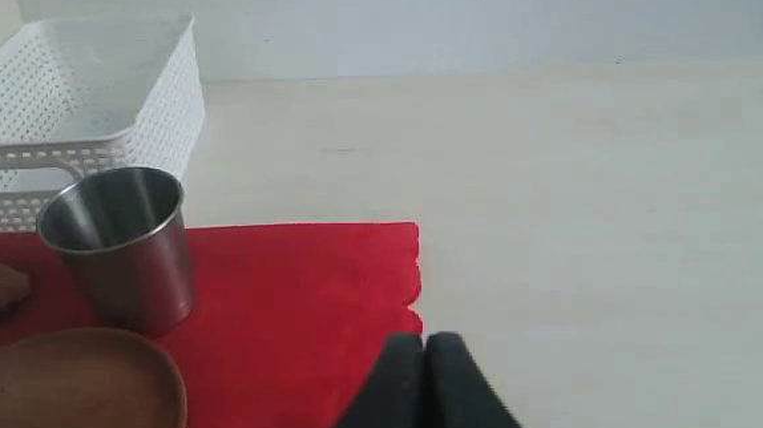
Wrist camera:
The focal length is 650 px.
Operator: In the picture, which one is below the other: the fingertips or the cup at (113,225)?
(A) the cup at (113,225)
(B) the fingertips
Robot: (B) the fingertips
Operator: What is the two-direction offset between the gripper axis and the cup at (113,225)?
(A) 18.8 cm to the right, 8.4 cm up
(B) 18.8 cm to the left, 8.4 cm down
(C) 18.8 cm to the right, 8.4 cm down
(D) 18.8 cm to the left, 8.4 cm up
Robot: (B) 18.8 cm to the left, 8.4 cm down
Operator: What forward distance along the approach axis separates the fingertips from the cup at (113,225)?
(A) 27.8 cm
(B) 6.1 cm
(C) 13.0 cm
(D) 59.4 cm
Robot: (A) 27.8 cm
